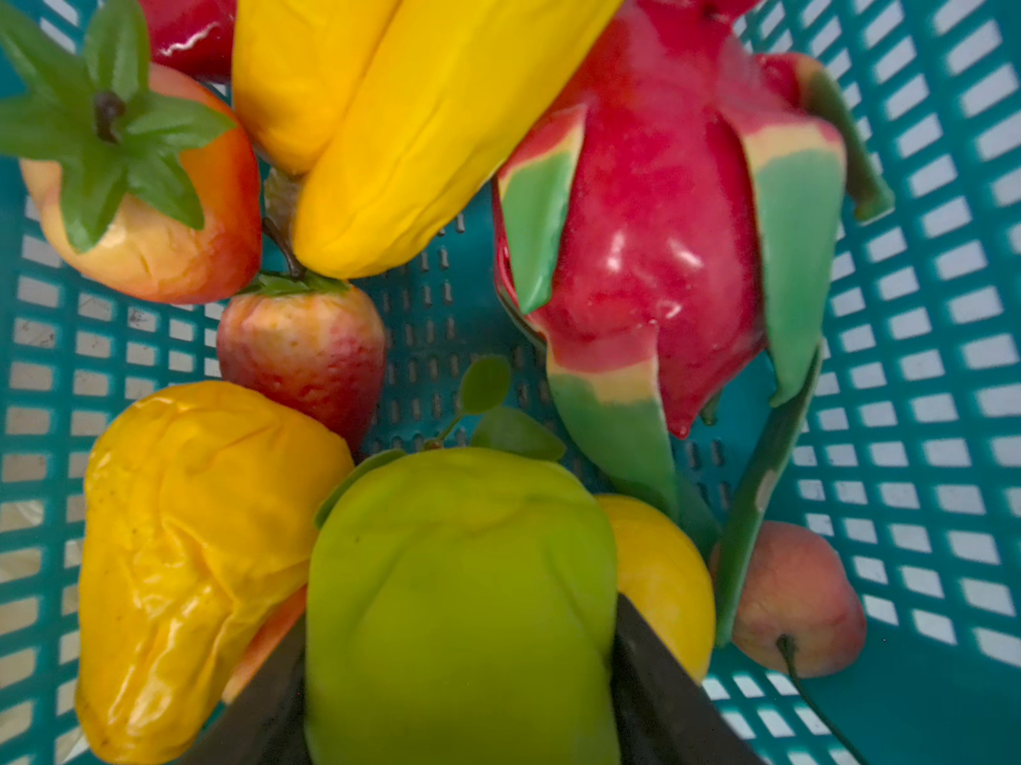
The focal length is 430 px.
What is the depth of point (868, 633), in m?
0.127
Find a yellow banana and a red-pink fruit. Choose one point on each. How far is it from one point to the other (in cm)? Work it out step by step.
Yellow banana: pixel (302, 43), depth ≈ 10.2 cm
Red-pink fruit: pixel (801, 600), depth ≈ 12.1 cm
Difference in the image plane ≈ 18.8 cm
Depth difference = 12.1 - 10.2 = 1.9 cm
Distance = sqrt(difference in the image plane^2 + depth difference^2) = sqrt(18.8^2 + 1.9^2) = 18.9 cm
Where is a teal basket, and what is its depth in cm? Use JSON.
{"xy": [933, 475], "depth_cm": 11.0}
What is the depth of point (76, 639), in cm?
10.8
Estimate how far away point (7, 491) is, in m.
0.100
